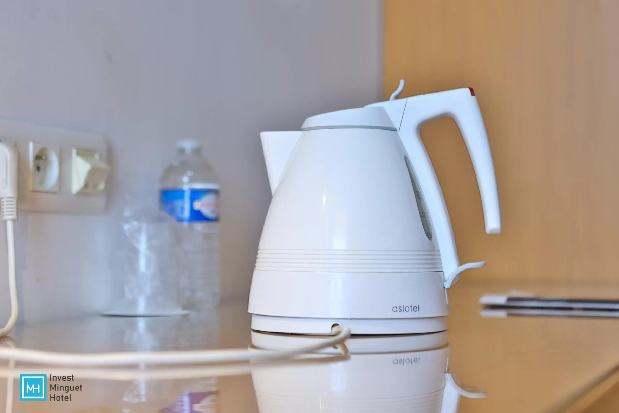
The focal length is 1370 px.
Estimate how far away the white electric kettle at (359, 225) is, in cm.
115.1
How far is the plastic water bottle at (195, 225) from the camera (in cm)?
144.1
